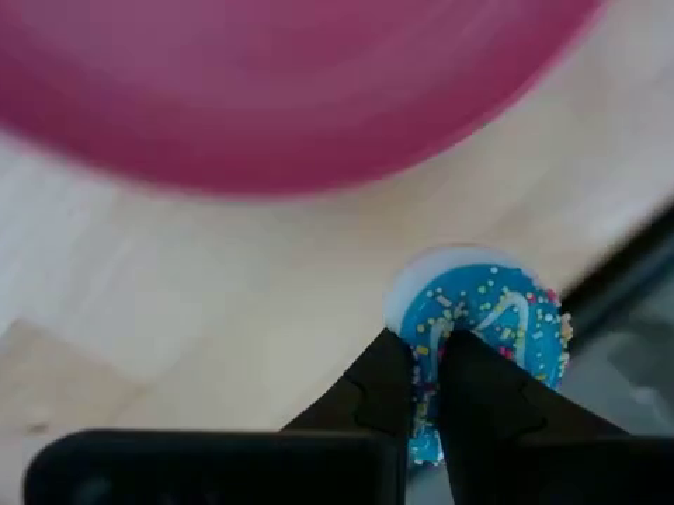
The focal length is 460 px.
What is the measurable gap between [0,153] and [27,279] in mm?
40

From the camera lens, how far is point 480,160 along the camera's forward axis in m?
0.142

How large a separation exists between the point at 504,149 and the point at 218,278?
0.333 feet

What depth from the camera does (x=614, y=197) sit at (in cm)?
15.1

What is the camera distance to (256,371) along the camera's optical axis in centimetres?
17.0

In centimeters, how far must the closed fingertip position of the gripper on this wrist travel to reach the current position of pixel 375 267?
4.9

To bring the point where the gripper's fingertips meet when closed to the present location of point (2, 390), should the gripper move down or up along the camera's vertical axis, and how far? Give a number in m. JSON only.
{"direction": "down", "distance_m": 0.028}

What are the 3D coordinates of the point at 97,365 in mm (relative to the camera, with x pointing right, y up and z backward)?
(-84, -40, -163)

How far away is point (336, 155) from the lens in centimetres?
11.6

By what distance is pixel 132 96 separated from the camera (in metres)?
0.113

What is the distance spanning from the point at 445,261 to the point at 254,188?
0.052 meters

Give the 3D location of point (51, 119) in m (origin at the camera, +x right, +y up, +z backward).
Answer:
(-0.065, 0.030, -0.106)

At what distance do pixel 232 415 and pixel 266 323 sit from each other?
4.5 cm

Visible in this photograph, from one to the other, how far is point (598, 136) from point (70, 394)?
0.203m

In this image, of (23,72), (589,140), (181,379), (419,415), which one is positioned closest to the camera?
(419,415)

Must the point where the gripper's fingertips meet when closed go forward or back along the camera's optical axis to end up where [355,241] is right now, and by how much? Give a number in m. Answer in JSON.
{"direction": "forward", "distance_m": 0.042}

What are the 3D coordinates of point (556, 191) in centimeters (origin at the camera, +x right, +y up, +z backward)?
(7.4, 2.1, -14.9)

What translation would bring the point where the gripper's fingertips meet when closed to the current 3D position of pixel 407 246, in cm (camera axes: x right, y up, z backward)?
(0.8, 2.2, -4.4)

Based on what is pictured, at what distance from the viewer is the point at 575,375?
17.9 cm

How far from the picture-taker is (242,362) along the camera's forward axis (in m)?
0.167

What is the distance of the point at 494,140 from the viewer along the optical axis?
0.140 meters

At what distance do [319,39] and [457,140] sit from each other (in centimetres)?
4.3

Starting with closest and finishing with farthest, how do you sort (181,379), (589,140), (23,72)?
(23,72) < (589,140) < (181,379)

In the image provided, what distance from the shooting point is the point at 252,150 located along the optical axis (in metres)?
0.117

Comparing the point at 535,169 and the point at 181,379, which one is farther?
the point at 181,379

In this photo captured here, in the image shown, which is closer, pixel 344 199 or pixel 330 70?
pixel 330 70

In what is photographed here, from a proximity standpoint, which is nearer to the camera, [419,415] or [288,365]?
[419,415]
